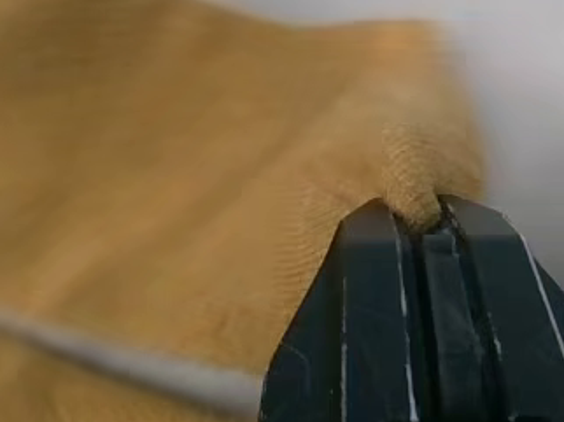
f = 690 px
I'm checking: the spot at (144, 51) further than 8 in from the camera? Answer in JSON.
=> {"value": false}
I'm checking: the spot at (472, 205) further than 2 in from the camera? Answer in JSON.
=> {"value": true}
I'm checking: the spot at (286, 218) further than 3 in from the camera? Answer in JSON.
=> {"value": true}
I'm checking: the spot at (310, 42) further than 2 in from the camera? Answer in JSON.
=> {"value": true}
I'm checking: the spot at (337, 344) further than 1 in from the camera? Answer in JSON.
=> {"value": true}
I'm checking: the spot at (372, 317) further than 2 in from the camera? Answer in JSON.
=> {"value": true}
